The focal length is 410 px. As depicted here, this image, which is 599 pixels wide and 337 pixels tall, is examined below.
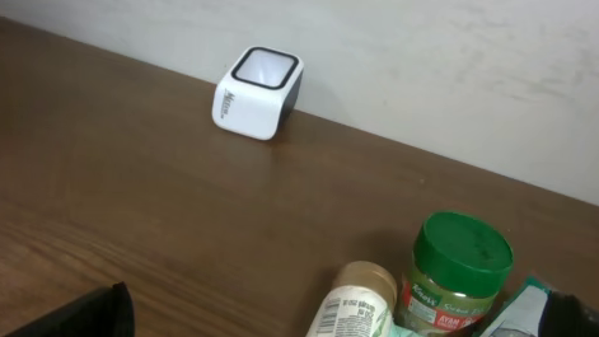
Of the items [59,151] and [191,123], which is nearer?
[59,151]

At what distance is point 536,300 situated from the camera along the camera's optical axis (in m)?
0.295

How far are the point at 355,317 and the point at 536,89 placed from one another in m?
0.444

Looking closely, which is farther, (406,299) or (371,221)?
(371,221)

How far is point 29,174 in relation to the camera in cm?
40.4

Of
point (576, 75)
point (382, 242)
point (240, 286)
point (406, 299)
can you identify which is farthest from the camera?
point (576, 75)

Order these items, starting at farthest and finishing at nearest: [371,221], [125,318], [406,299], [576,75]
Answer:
[576,75]
[371,221]
[406,299]
[125,318]

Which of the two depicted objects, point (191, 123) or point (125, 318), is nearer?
point (125, 318)

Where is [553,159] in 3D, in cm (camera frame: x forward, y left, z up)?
(56.0, -36.1, 1.3)

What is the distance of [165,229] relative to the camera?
37.0 cm

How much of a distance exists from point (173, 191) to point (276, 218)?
0.349 ft

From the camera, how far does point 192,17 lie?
662mm

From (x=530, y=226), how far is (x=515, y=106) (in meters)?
0.173

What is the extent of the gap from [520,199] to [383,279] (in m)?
0.345

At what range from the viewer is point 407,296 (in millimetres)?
295

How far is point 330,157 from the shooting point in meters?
0.542

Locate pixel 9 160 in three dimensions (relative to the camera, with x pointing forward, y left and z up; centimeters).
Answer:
(41.8, 28.2, 0.8)

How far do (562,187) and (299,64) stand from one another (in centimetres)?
41.8

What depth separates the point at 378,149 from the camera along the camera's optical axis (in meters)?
0.591

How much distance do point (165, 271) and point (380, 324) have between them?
17.2cm

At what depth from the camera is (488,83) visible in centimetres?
54.9

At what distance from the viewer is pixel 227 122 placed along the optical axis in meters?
0.545

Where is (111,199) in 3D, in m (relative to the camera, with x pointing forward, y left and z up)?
(0.394, 0.174, -0.028)
